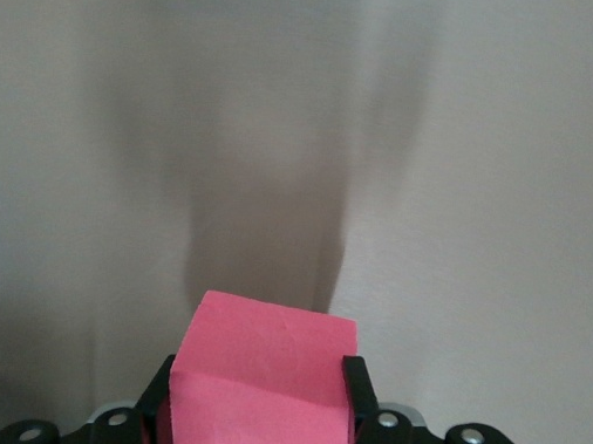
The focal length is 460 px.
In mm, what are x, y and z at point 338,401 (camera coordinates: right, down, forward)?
(12, 54, 136)

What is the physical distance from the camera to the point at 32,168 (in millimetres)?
207

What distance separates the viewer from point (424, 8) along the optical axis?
0.593 ft

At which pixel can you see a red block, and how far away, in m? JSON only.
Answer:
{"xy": [261, 373], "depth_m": 0.141}

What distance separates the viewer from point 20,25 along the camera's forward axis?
18.9cm

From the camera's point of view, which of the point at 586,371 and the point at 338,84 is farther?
the point at 586,371

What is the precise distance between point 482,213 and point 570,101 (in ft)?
0.190

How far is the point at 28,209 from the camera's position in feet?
0.698

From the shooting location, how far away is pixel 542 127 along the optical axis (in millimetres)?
192

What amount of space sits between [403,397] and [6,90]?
239 millimetres

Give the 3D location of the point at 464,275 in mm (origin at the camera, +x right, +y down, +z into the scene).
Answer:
(79, 25, 214)

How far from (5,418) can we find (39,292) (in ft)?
0.281

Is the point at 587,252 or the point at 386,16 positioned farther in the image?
the point at 587,252

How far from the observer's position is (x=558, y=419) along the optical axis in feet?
0.771

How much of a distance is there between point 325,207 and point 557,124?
104 millimetres

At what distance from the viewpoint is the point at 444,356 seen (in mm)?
227

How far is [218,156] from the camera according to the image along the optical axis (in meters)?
0.202

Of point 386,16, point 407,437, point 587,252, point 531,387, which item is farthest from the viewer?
point 531,387
